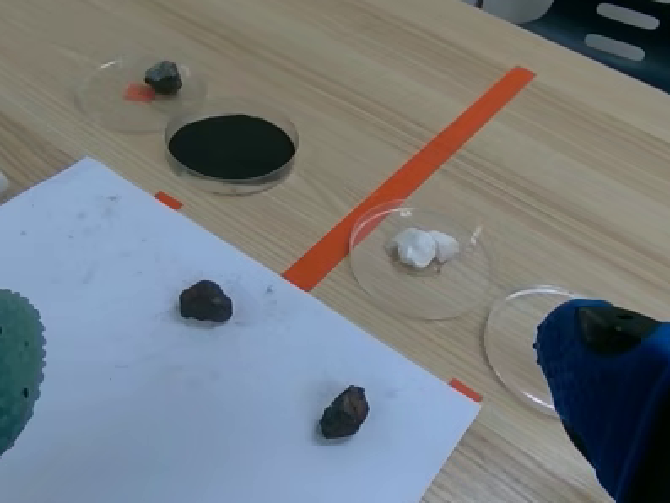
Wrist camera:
> What depth would a depth sensor at the camera report for pixel (113, 392)? Answer in mm.
roughly 327 millimetres
> Can you tell how far pixel (569, 137) is from the camera? Answer in mm.
roughly 522 millimetres
> Estimate the distance from the camera to pixel (488, 73). Answer in mm.
roughly 570 millimetres
